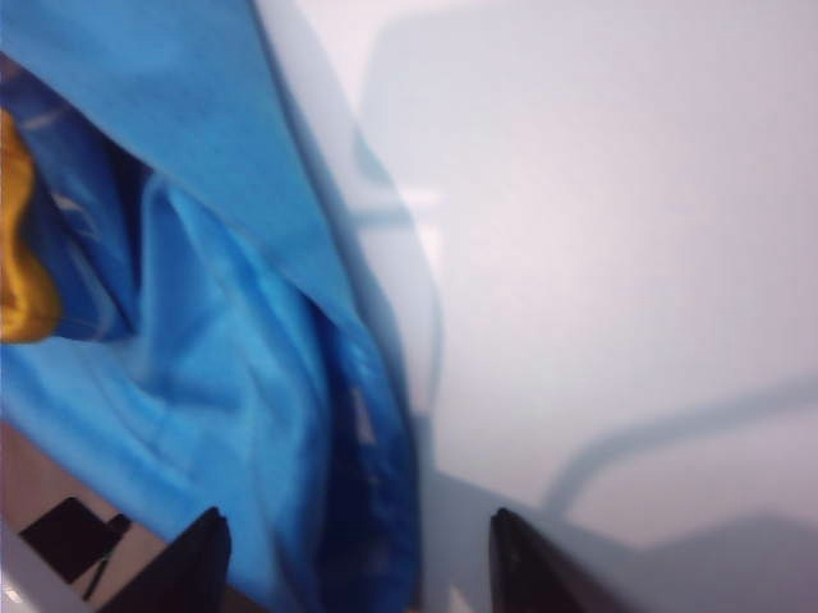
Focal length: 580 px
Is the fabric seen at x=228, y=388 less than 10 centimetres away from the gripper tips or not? yep
